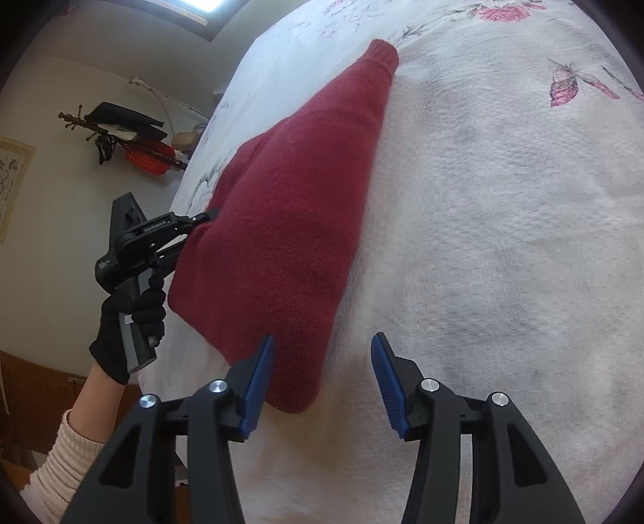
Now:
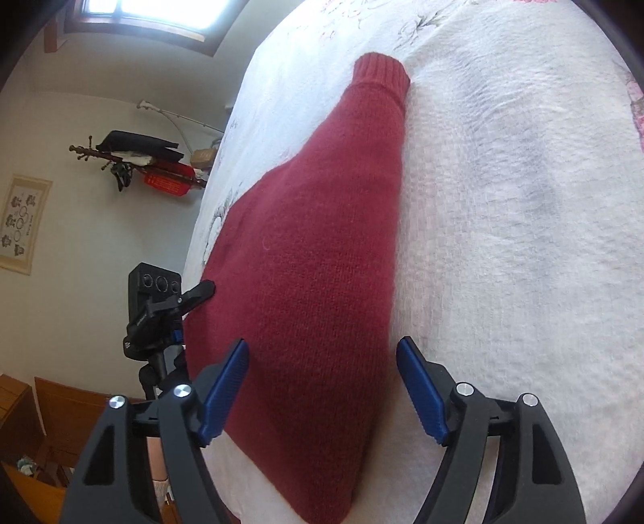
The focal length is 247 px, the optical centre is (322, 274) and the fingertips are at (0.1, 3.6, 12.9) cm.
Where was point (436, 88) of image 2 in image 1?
[407, 78]
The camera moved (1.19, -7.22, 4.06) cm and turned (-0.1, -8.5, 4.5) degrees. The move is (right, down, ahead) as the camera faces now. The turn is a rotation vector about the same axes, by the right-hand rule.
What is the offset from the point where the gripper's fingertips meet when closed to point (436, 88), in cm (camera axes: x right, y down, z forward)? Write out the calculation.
Match in image 1: (407, 78)
Lens distortion: too large to triangulate
Depth by eye ≈ 13.3 cm
Right of the camera ≈ 8.7 cm
Down from the camera ≈ -14.2 cm
Offset = (right, down, depth) - fingertips = (8.7, -14.2, 13.3) - (0.1, 3.6, 12.9) = (8.6, -17.8, 0.4) cm
Is that point where the fingertips would close? no
